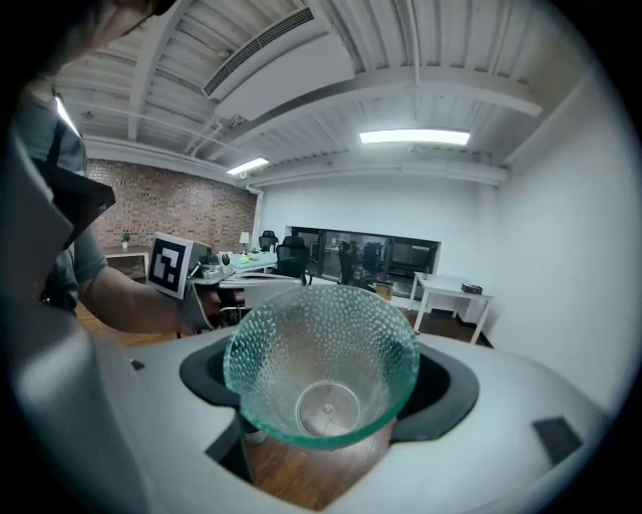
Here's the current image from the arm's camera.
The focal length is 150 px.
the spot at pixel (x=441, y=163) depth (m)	1.603
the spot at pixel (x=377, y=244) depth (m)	3.109
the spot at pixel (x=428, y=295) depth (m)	2.446
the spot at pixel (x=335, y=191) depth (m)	3.183
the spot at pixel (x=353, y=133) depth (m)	2.080
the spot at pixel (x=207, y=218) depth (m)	3.185
